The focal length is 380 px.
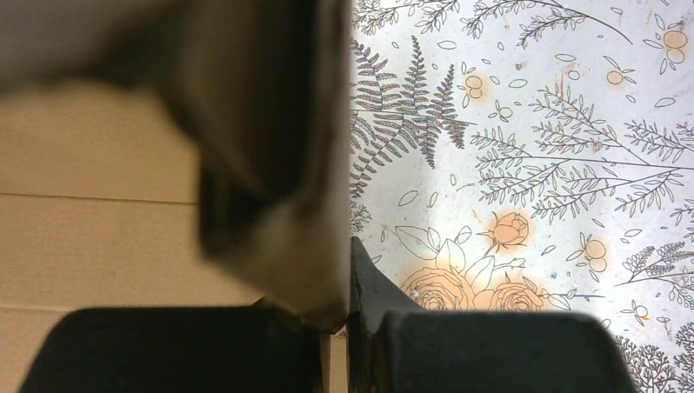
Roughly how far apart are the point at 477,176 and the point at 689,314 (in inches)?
4.89

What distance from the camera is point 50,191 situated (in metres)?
0.19

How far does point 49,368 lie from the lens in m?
0.03

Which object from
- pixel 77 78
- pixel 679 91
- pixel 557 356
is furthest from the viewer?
pixel 679 91

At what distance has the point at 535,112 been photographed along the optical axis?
0.684 feet

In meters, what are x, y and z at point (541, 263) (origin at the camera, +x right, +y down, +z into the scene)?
(0.101, 0.035, 0.195)

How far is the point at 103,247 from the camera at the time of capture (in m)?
0.20

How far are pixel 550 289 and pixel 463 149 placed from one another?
0.08 meters

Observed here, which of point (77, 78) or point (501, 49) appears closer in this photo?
point (77, 78)

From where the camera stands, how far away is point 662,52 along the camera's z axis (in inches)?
8.38

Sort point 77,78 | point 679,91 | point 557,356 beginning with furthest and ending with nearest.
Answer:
1. point 679,91
2. point 77,78
3. point 557,356

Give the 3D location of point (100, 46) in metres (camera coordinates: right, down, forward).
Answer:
(-0.122, -0.074, 0.183)

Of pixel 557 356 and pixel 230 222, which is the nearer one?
pixel 557 356

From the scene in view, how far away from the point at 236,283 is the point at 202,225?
35mm

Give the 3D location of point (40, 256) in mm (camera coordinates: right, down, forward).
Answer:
(-163, 32, 195)

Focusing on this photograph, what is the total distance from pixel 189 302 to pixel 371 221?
0.10m

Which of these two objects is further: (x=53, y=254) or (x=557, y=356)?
(x=53, y=254)

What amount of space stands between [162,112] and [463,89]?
0.530ft

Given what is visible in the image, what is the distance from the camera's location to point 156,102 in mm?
187

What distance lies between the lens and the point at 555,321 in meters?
0.03

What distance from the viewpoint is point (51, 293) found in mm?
192

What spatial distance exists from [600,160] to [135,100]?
24.6 centimetres

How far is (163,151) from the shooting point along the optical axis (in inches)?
7.51
